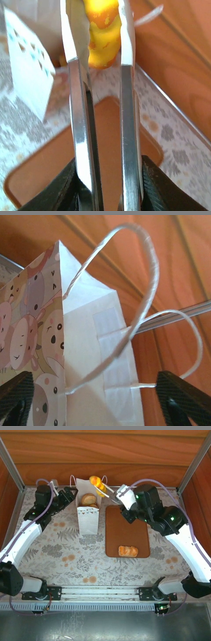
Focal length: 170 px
(1) can u tell if the bag at pixel (83, 347) is left or right of gripper
Solution: Left.
(2) How far forward, along the gripper's axis, is the bag at pixel (83, 347) from the tips of the jaws in centimetres? Roughly is fine.
Solution: Around 15 cm.
